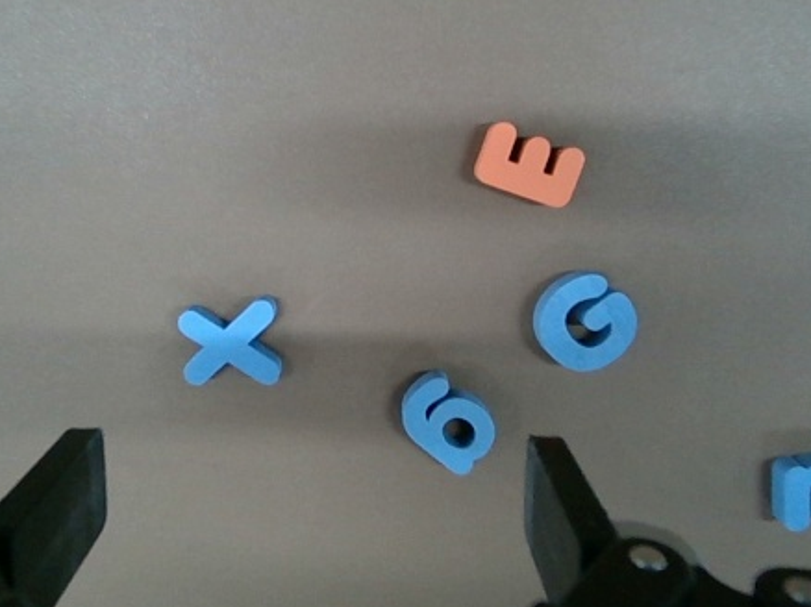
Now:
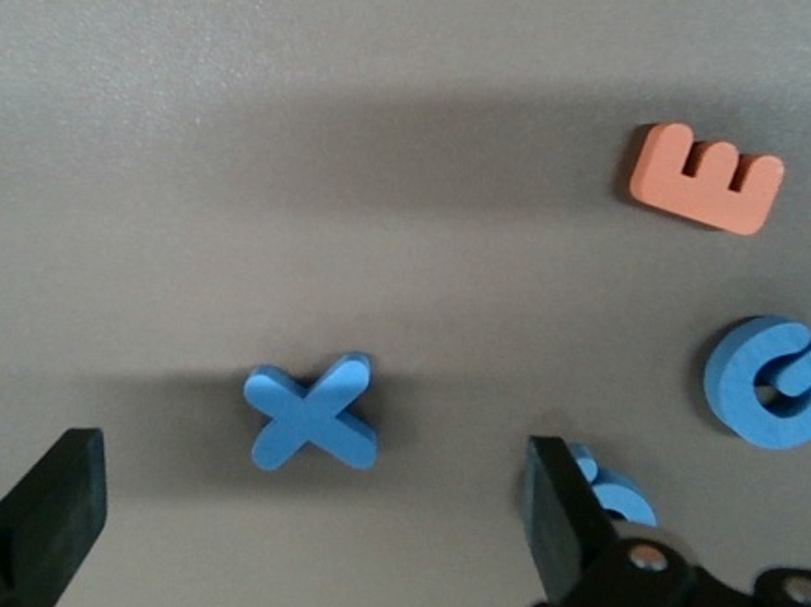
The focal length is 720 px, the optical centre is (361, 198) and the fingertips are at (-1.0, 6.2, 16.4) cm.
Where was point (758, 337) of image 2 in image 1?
[568, 285]
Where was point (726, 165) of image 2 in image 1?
[541, 154]
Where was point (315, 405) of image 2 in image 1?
[233, 335]
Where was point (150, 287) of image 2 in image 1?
[107, 244]
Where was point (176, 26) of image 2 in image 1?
[130, 44]
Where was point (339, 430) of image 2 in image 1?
[252, 354]
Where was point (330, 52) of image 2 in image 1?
[247, 65]
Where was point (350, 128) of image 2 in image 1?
[263, 123]
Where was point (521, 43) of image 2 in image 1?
[391, 61]
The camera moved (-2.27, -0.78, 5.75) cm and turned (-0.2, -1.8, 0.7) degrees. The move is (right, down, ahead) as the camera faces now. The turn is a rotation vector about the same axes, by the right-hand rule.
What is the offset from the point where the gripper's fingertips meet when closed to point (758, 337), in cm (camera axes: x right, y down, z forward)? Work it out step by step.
Match in image 1: (568, 285)
Lens distortion: small
Corrected for the turn = (568, 285) rotated by (0.2, 1.8, -0.7) degrees = (594, 281)
Shift in x = 594 - 758 = -164 px
Pixels from centre = 594 - 361 = 233 px
Depth = (focal length × move right - pixels from centre × move ahead) / shift = (720 × (-2.27) - 233 × 5.75) / (-164) = (-1634.4 - 1339.75) / (-164) = -2974.15 / (-164) = 18.1 cm
Right of the camera = (x - centre x) × depth / focal length = (758 - 361) × 18.1 / 720 = 10.0 cm
Down from the camera = (y - centre y) × depth / focal length = (337 - 198) × 18.1 / 720 = 3.5 cm
Offset = (right, down, depth) - fingertips = (10.0, 3.5, 18.1) - (-1.0, 6.2, 16.4) = (11.0, -2.7, 1.7) cm
Would the fingertips close on that exact spot? no
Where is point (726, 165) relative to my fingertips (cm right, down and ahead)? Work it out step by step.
Match in image 1: (541, 154)
Lens distortion: small
Corrected for the turn = (541, 154) rotated by (0.2, 1.8, -0.7) degrees = (565, 149)
Shift in x = 565 - 726 = -161 px
Pixels from centre = 565 - 361 = 204 px
Depth = (focal length × move right - pixels from centre × move ahead) / shift = (720 × (-2.27) - 204 × 5.75) / (-161) = (-1634.4 - 1173) / (-161) = -2807.4 / (-161) = 17.4 cm
Right of the camera = (x - centre x) × depth / focal length = (726 - 361) × 17.4 / 720 = 8.8 cm
Down from the camera = (y - centre y) × depth / focal length = (165 - 198) × 17.4 / 720 = -0.8 cm
Offset = (right, down, depth) - fingertips = (8.8, -0.8, 17.4) - (-1.0, 6.2, 16.4) = (9.8, -7.0, 1.0) cm
Would the fingertips close on that exact spot? no
